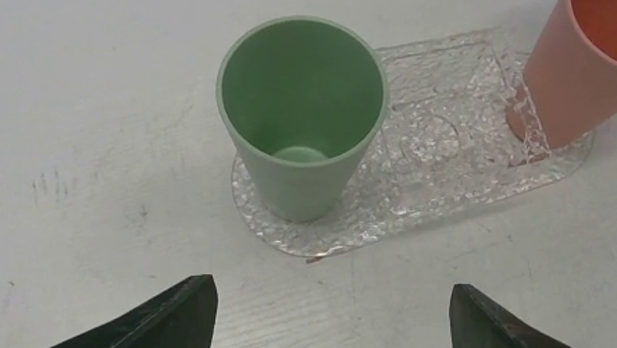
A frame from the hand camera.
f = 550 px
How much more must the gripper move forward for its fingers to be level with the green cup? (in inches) That'd be 7.9 in.
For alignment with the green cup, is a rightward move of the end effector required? No.
